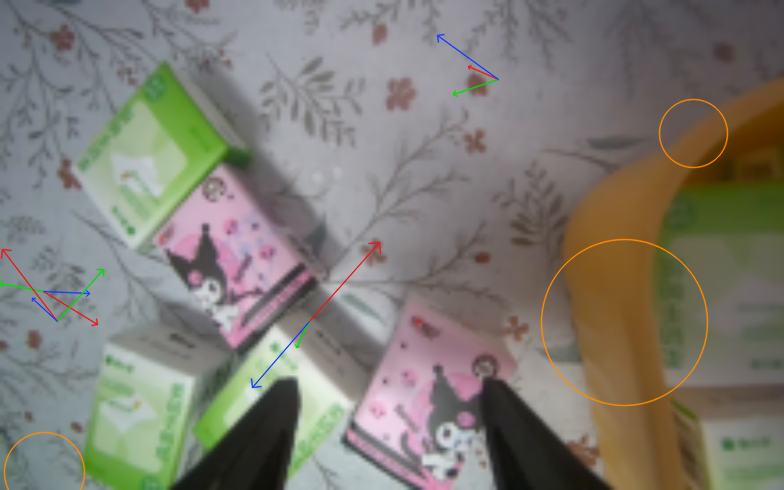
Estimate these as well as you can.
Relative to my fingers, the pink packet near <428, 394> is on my right.
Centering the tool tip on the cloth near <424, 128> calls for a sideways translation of 18 millimetres right.
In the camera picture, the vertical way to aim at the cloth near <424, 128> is up.
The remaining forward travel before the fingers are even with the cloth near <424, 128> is 92 millimetres.
